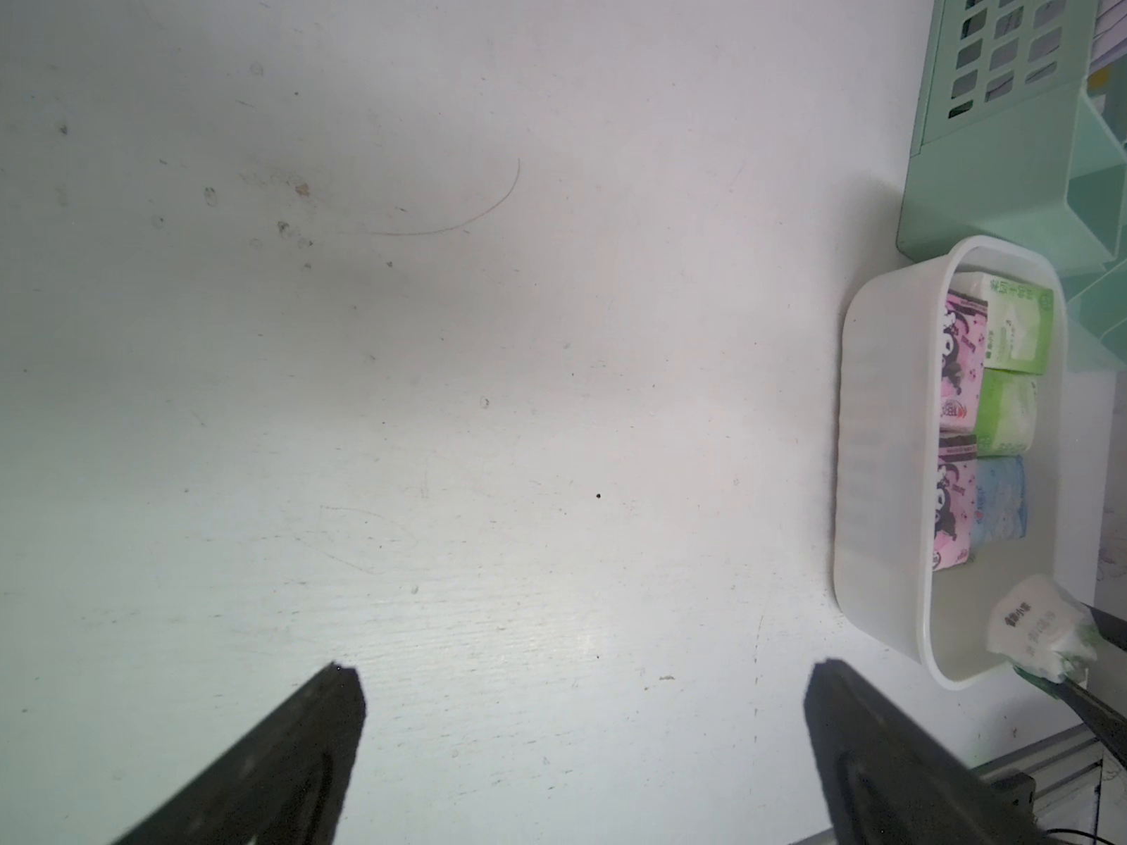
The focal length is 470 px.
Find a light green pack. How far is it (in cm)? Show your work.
Pixel: (1020, 312)
Edges: (993, 367), (1005, 279)
Size in the image = √((1005 - 993)² + (367 - 279)²) = 89 px
Physical size ≈ 5.1 cm
Depth = focal length × physical size / size in the image = 470 × 5.1 / 89 = 26.9 cm
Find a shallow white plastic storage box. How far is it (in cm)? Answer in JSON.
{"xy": [922, 608], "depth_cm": 25.8}
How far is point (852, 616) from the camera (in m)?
0.310
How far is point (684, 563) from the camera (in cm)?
26.0
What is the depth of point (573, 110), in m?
0.220
